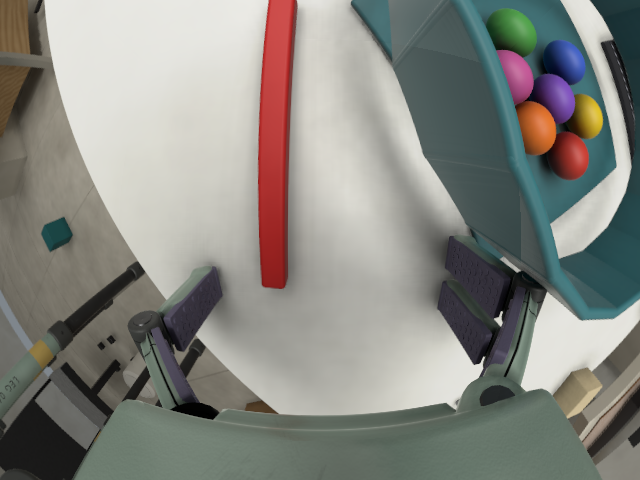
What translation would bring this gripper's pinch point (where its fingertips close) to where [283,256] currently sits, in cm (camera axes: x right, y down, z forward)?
(-2.2, -1.3, -1.4)

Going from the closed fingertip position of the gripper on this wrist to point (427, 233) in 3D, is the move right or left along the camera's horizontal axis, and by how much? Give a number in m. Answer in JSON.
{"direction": "right", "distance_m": 0.048}

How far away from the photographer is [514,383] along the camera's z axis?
0.035m

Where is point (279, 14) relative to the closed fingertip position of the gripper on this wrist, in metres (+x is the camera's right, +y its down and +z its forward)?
(-0.023, -0.115, -0.051)

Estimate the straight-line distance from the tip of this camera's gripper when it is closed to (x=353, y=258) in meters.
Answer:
0.016

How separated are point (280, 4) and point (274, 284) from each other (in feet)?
0.423

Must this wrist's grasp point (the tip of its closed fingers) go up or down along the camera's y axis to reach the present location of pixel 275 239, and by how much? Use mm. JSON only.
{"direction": "up", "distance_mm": 20}

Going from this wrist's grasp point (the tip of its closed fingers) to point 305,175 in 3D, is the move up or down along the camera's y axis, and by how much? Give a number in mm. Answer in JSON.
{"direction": "up", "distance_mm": 49}

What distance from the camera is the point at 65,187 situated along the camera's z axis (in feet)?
2.931

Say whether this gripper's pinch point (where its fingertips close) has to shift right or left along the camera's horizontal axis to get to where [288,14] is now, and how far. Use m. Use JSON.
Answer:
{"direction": "left", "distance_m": 0.019}

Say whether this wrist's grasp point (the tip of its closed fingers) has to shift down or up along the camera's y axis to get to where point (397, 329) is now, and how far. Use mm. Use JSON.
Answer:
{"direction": "down", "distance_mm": 33}

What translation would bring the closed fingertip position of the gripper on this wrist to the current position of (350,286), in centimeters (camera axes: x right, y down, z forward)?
(1.0, 0.4, 0.3)

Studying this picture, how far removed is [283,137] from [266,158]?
0.011 meters

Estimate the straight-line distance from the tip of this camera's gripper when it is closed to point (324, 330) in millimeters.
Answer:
35

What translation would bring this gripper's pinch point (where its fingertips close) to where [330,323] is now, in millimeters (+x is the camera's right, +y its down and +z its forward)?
(0, 27, 12)

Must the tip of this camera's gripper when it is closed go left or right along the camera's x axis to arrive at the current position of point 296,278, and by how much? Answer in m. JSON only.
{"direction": "left", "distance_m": 0.018}

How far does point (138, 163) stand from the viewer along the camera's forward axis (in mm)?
112

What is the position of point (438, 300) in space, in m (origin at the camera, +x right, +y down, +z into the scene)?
(0.068, 0.035, 0.133)

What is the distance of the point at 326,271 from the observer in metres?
0.129
